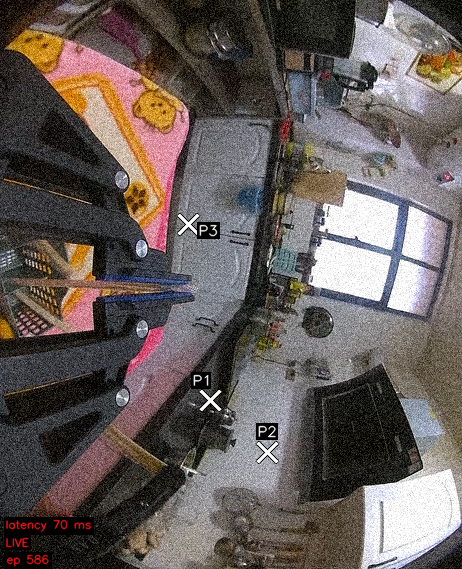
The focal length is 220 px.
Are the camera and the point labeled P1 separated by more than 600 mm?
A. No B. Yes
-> B.
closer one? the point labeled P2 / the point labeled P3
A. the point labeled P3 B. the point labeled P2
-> B.
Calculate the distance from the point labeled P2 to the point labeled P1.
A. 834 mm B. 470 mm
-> B.
